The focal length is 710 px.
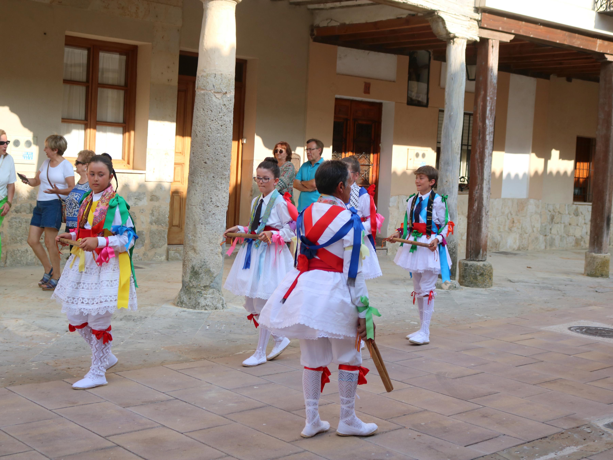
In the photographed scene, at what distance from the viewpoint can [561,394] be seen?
4971 mm

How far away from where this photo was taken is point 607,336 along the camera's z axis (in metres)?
7.02

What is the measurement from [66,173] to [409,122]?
7.06m

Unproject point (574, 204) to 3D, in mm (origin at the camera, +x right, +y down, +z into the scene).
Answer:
(6043, -584, 16117)

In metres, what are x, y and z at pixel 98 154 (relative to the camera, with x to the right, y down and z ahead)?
(-1.51, -0.55, 5.16)

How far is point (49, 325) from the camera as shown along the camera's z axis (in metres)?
6.08

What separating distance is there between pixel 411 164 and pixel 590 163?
6088mm

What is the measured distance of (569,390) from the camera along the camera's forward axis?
5062mm

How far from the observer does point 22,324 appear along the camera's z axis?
6.05m

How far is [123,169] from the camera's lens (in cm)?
969

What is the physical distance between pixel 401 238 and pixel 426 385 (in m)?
1.99

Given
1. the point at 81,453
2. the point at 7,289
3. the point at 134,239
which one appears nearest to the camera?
the point at 81,453

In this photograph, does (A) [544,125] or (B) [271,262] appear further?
(A) [544,125]

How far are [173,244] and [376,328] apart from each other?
451 centimetres

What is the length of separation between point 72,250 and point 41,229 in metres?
3.36

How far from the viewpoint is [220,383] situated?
4.80m

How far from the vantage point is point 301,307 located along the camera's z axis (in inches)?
150

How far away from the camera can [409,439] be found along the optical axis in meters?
3.93

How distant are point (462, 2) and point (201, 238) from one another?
5.02 meters

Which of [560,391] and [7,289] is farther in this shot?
[7,289]

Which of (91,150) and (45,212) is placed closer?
(45,212)

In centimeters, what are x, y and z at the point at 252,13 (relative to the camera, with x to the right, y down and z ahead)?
(-81, -324, 1062)

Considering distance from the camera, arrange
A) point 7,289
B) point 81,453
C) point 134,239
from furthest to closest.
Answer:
point 7,289 > point 134,239 > point 81,453
